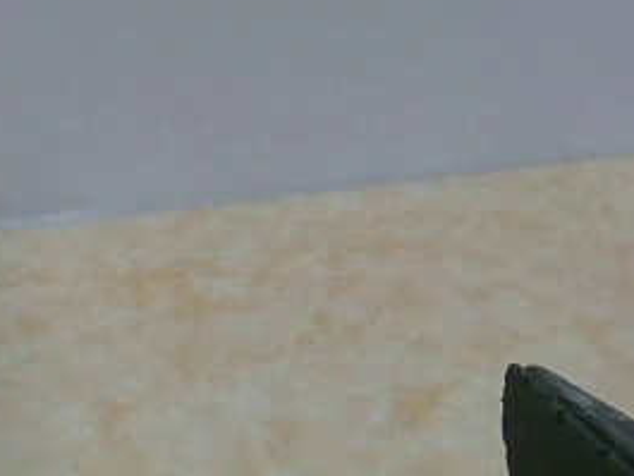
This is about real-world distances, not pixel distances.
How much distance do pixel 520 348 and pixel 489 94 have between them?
249mm

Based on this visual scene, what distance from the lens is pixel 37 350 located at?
0.614m

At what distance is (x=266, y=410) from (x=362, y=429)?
61 millimetres

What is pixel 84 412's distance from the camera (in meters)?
0.574

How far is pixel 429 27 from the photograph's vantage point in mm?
759

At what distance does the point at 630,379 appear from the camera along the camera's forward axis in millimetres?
654

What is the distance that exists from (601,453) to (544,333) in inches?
22.96

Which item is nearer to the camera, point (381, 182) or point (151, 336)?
point (151, 336)

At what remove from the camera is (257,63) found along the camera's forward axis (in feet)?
2.373

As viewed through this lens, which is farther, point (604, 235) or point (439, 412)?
point (604, 235)

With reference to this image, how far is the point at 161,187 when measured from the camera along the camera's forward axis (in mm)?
757

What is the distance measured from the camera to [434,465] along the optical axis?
0.572 m

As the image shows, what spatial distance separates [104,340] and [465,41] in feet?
1.249

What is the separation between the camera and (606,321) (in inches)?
27.71

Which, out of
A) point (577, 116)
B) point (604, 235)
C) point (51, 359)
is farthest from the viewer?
point (577, 116)

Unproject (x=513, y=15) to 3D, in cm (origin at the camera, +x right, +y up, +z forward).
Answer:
(15.7, 18.0, 78.1)

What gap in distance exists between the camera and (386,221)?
782mm

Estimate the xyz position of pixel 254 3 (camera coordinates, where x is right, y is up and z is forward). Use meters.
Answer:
(-0.047, 0.173, 0.695)

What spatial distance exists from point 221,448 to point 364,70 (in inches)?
13.47

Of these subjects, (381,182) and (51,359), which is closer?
(51,359)

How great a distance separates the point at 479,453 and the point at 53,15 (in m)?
0.409

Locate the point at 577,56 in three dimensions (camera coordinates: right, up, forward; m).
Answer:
(0.221, 0.155, 0.828)

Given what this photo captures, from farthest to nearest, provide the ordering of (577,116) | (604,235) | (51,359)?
(577,116) > (604,235) > (51,359)
